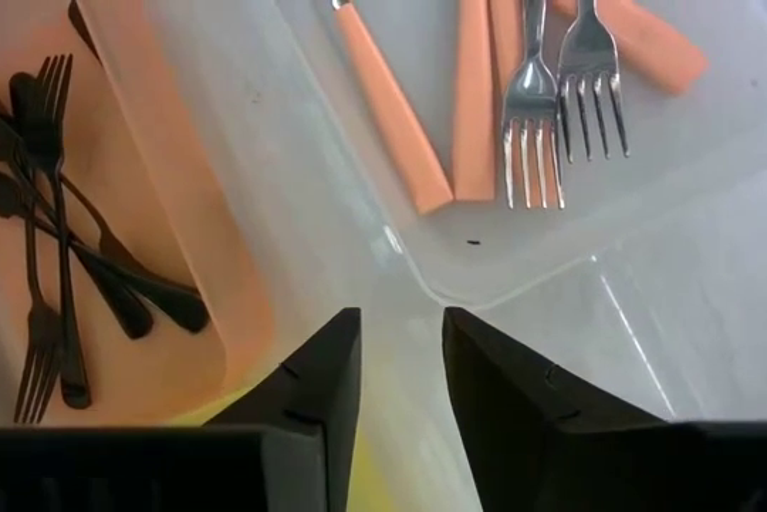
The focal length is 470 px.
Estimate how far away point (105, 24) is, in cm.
26.9
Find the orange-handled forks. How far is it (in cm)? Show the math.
Pixel: (486, 98)
Opposite edges: (455, 100), (493, 100)
Size in the image = 493 - 455 = 38 px
True size ~ 1.8 cm
Depth = focal length * true size / size in the image = 470 * 1.8 / 38 = 22.3 cm
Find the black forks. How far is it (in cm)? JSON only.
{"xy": [41, 142], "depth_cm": 27.8}
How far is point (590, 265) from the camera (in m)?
0.214
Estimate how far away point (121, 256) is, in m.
0.268
